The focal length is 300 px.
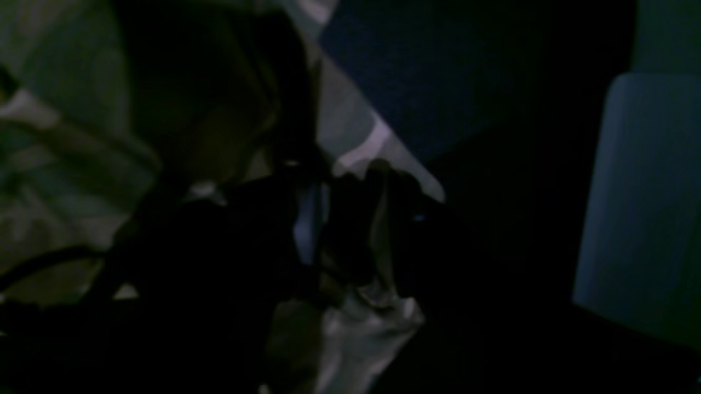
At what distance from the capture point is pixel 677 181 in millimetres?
347

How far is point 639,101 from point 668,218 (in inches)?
5.92

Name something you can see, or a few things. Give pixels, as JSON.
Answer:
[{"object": "t-shirt", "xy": [361, 322]}]

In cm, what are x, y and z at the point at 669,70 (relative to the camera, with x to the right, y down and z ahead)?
(34.8, -13.8, 32.0)

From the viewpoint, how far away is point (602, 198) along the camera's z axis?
39.7 centimetres

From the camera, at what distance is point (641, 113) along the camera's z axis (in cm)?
34.5

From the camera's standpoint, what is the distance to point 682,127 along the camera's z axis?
329 mm

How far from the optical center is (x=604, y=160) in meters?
0.370

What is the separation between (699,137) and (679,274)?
17.8 cm

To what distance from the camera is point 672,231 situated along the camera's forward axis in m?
0.367

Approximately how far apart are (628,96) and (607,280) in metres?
0.262

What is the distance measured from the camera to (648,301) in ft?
1.343

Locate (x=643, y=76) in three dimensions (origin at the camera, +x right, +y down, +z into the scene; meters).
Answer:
(0.330, -0.136, 0.332)

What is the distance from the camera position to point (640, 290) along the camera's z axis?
0.412 metres

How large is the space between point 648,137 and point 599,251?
0.554ft
